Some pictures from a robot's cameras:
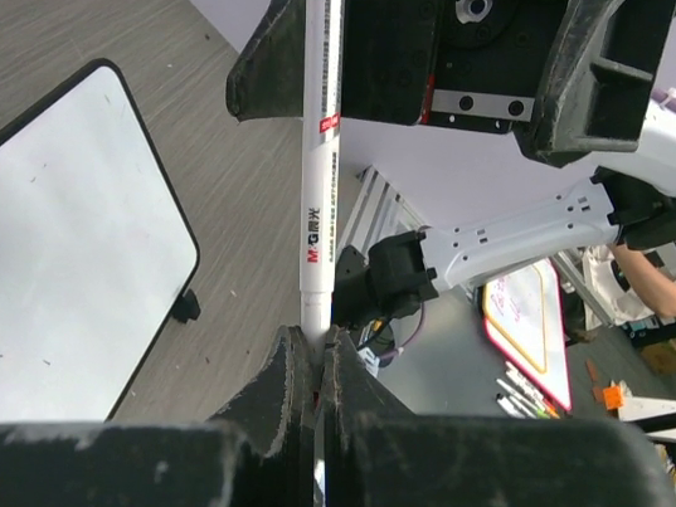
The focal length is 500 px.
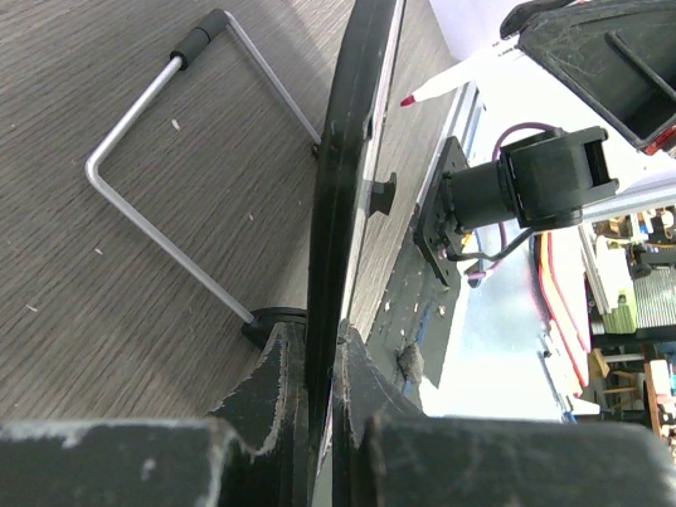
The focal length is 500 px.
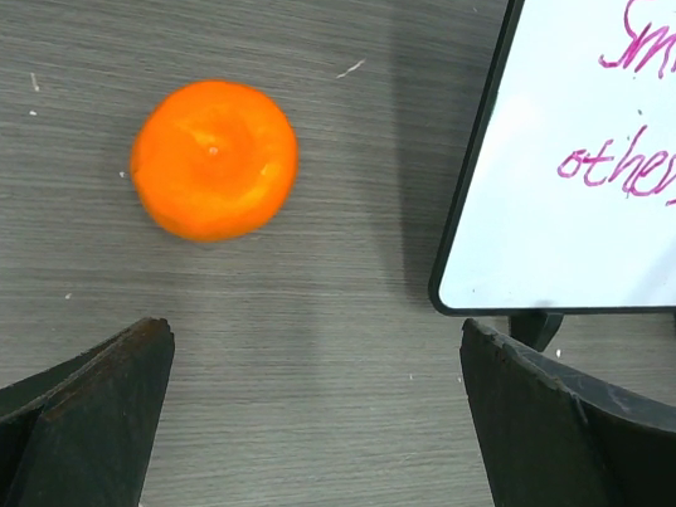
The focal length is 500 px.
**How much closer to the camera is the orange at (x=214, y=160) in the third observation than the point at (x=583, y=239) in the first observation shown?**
259 mm

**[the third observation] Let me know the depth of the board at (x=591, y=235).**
296 mm

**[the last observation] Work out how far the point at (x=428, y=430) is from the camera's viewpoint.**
306 mm

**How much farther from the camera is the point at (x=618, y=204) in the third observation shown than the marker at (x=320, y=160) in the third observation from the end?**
155 mm

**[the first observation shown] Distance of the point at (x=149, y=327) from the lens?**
414 mm

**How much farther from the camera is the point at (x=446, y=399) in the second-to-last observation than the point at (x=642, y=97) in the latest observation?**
178 mm

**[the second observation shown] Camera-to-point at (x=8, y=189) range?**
172 mm

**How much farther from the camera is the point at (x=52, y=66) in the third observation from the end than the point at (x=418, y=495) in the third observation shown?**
203 mm

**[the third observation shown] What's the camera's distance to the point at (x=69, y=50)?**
275 mm

